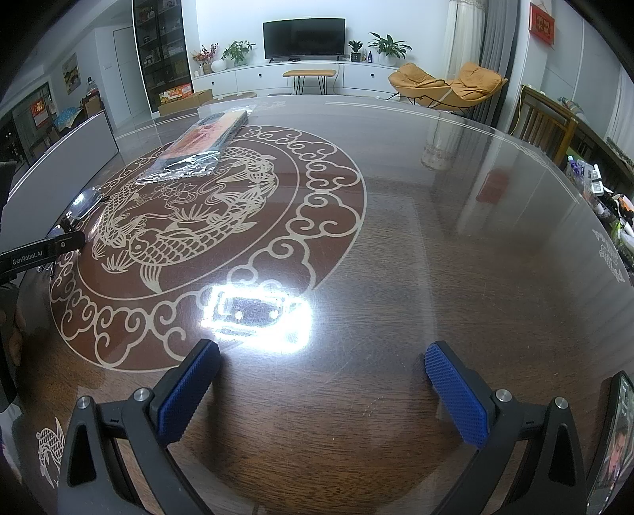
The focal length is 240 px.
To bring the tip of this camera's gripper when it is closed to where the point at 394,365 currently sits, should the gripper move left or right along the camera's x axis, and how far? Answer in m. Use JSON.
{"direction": "right", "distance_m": 0.037}

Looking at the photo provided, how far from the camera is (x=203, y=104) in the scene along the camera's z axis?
202.3cm

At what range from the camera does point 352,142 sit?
258mm

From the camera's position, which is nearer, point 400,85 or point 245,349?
point 245,349

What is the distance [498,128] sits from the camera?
1.488m

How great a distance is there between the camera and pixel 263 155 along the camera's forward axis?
0.784 ft

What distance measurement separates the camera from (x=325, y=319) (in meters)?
0.131

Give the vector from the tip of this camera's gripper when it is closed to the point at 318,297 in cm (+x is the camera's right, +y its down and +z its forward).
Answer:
(-0.2, -2.2, 1.0)

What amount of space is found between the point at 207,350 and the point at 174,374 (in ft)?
0.083

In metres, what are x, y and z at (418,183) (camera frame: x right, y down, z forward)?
(0.094, -0.084, 0.208)

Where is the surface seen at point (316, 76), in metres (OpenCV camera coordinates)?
(-0.037, -1.952, 1.867)

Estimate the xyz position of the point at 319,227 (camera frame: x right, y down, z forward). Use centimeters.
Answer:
(0.0, -3.2, 17.2)

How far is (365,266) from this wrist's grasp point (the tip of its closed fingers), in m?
0.054

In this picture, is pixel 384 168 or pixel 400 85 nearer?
pixel 384 168

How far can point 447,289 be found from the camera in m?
0.141

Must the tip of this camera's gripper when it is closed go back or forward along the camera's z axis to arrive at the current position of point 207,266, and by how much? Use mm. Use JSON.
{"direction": "forward", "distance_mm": 23}

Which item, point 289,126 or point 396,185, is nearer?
point 396,185

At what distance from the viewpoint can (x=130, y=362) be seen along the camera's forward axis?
110 mm

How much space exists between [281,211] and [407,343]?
0.130 metres

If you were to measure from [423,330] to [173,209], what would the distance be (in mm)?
223

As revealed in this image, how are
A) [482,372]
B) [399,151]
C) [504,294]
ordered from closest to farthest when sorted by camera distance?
[482,372], [504,294], [399,151]

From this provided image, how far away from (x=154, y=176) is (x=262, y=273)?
20.8cm

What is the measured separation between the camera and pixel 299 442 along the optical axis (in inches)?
3.66

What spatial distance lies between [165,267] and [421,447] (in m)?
0.195

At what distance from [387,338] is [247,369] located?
0.247ft

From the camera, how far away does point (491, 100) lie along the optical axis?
4.373ft

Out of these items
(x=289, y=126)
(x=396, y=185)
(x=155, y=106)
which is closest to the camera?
(x=396, y=185)
